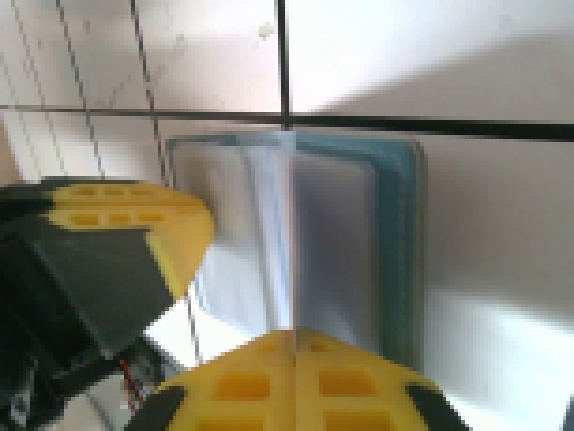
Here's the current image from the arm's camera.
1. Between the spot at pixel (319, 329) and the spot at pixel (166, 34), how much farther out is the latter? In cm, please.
About 2.3 cm
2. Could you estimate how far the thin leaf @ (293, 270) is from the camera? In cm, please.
About 14.2 cm
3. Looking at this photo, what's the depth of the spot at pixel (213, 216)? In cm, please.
About 16.4 cm
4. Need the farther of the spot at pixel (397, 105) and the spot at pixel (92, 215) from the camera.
The spot at pixel (92, 215)
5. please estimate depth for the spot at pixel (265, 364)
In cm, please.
About 7.2 cm
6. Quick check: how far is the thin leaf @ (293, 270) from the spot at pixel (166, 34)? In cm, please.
About 12.4 cm
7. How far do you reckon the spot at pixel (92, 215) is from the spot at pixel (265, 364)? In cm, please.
About 9.9 cm
